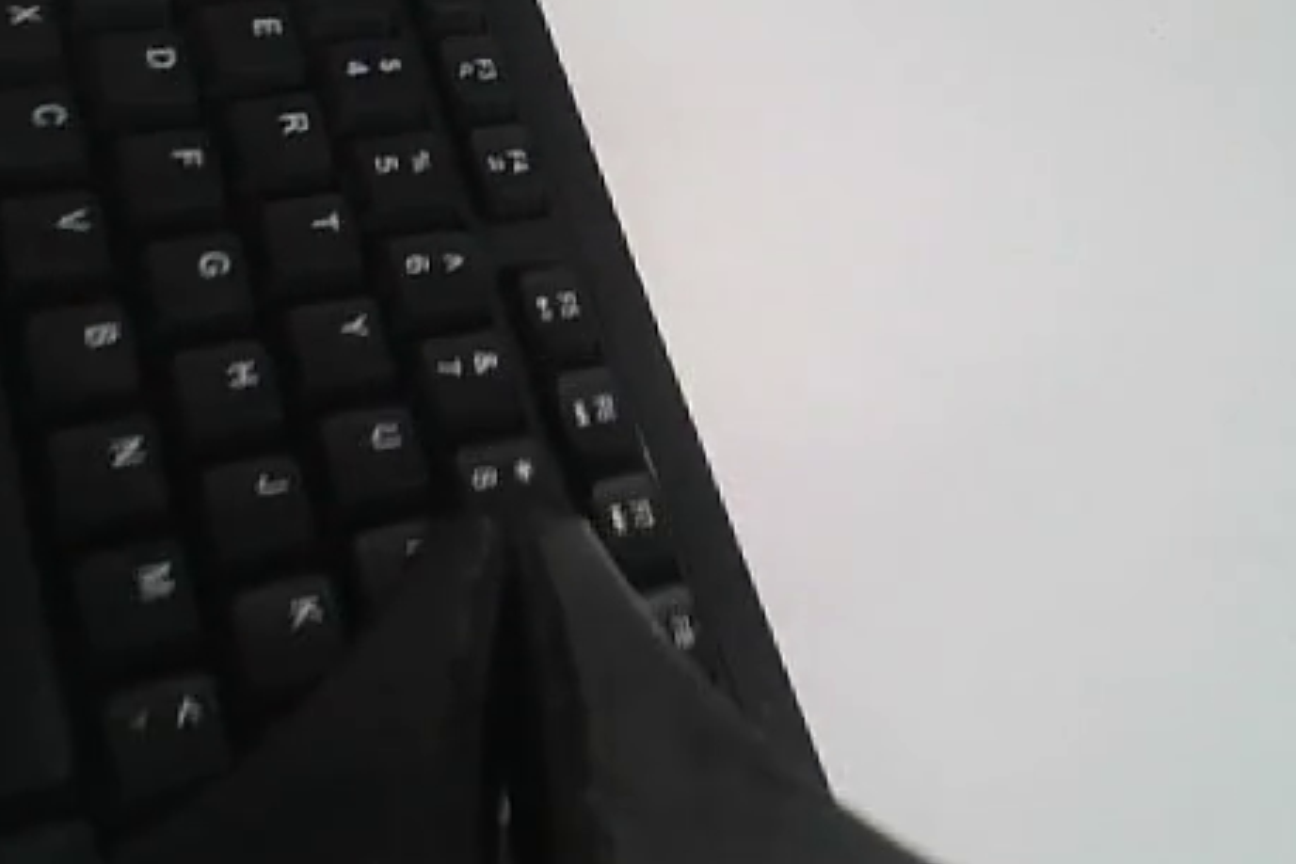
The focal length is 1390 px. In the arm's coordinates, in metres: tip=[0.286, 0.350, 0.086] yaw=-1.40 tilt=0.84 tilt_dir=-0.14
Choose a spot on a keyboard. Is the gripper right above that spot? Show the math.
Keyboard: pixel (142, 241)
Going straight down, the gripper lands at: (263, 789)
Gap right in the picture ≈ -0.029 m
Gap up in the picture ≈ 0.075 m
Picture right, in the arm's axes = (cos(yaw), sin(yaw)) = (cos(-1.40), sin(-1.40)) = (0.170, -0.985)
Picture up, in the arm's axes = (-sin(yaw), cos(yaw)) = (0.985, 0.170)
Move = gap right * picture right + gap up * picture up = -0.029 * (0.170, -0.985) + 0.075 * (0.985, 0.170) = (0.069, 0.041) m
New position = tip + move = (0.286, 0.350) + (0.069, 0.041) = (0.355, 0.391) m
Distance to move = sqrt(0.069^2 + 0.041^2) = 0.080 m
Lined up (within 0.02 m)? 0.080 >= 0.02, so no
